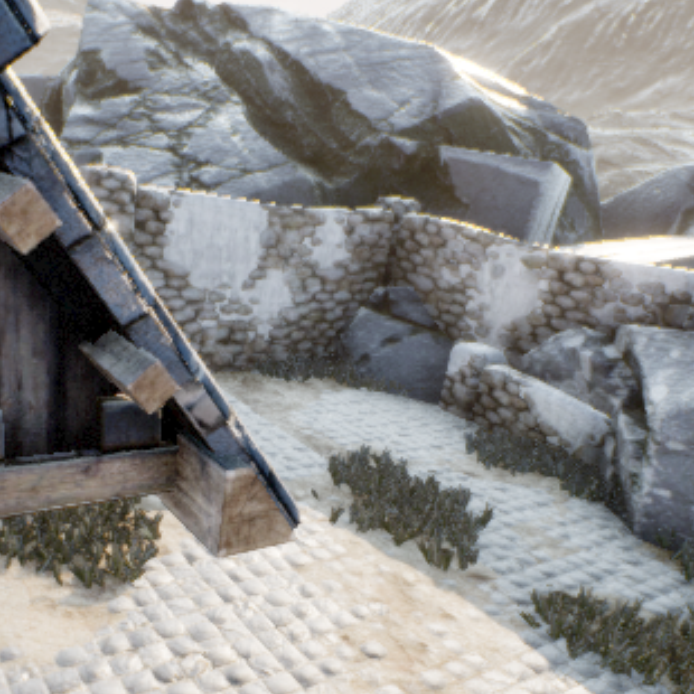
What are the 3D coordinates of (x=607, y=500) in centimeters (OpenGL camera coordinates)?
(353, -216, -997)

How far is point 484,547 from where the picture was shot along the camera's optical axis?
818 cm

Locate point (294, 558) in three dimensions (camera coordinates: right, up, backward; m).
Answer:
(-0.56, -2.22, -7.21)

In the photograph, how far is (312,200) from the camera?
52.8 feet

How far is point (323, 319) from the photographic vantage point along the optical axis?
46.6 feet

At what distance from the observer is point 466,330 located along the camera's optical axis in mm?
13614

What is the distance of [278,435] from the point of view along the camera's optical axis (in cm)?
1050

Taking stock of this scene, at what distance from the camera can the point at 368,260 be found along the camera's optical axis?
1449cm

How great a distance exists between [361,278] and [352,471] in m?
5.98

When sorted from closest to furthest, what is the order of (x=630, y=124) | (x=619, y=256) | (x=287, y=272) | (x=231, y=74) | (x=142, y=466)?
(x=142, y=466) < (x=287, y=272) < (x=619, y=256) < (x=231, y=74) < (x=630, y=124)

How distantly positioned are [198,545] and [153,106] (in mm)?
13463

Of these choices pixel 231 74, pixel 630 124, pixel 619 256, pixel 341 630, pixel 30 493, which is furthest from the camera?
pixel 630 124

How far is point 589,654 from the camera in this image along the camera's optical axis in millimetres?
6485

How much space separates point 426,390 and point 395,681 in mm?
8039

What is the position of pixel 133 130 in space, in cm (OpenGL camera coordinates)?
(-497, 481, -1700)

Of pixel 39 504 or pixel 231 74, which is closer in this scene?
pixel 39 504

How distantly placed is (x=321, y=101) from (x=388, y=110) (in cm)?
184

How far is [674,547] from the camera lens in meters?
8.93

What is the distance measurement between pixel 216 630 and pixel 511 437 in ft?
21.4

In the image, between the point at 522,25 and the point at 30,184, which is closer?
the point at 30,184

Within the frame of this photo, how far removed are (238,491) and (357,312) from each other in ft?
42.7

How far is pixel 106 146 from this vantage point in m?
16.4

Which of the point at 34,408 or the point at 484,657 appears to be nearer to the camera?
the point at 34,408
